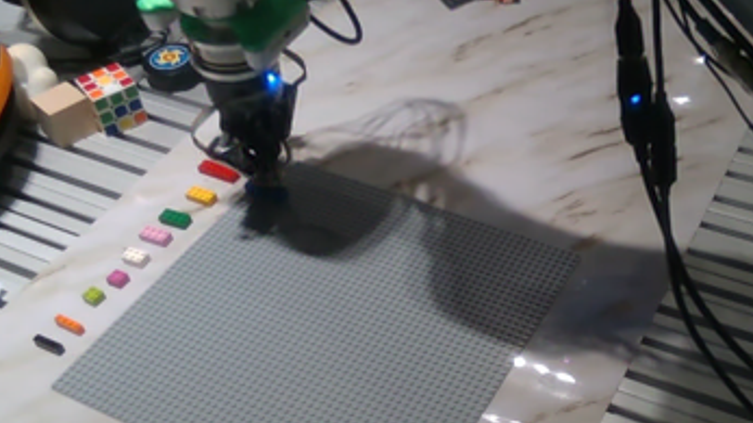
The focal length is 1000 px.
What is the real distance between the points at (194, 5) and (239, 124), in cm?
15.6
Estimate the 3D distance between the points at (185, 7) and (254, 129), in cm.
16.5
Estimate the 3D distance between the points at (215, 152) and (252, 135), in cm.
4.3
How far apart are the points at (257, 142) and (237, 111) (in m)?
0.054
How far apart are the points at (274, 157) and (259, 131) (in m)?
0.065
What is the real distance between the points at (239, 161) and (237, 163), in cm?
0.4
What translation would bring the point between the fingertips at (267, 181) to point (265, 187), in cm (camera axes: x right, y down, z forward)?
0.0, 0.9, -1.0
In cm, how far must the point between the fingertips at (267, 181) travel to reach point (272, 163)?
2.7
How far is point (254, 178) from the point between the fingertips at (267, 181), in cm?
2.7
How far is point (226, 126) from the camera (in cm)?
101.2
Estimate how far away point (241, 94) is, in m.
0.970
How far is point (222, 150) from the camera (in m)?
1.013
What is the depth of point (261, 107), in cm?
99.0
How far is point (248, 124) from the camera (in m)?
1.020
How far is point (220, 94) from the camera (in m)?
0.975
